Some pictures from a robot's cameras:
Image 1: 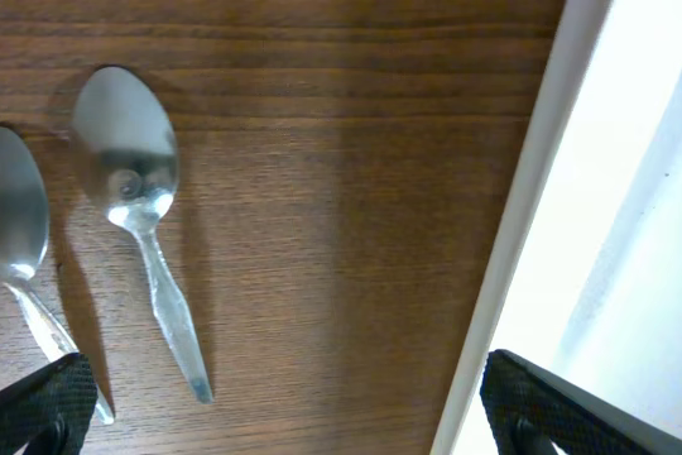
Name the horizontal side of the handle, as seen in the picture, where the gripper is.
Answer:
right
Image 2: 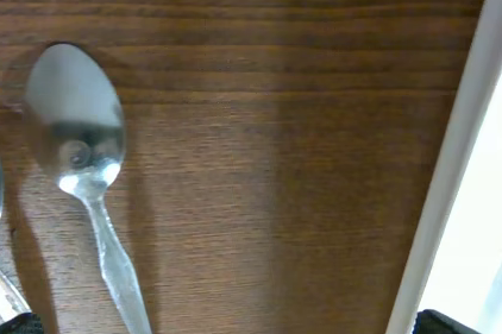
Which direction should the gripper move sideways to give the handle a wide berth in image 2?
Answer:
right
